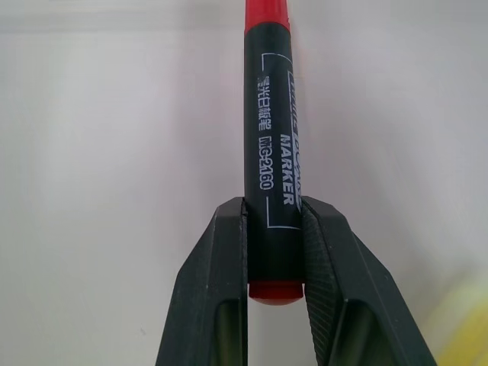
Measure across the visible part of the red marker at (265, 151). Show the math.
Real size ~ 1.7 cm
Edge pixels: (244, 153), (299, 150)
Size in pixels = sqrt((299 - 244)**2 + (153 - 150)**2) = 55 px
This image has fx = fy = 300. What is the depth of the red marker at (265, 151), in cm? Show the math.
Distance = focal length * real size / size in pixels = 300 * 1.7 / 55 = 9.3 cm
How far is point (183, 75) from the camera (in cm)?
14.8
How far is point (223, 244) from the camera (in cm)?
6.8
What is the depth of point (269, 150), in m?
0.09
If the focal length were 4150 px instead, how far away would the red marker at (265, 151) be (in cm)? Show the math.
Distance = focal length * real size / size in pixels = 4150 * 1.7 / 55 = 128.3 cm
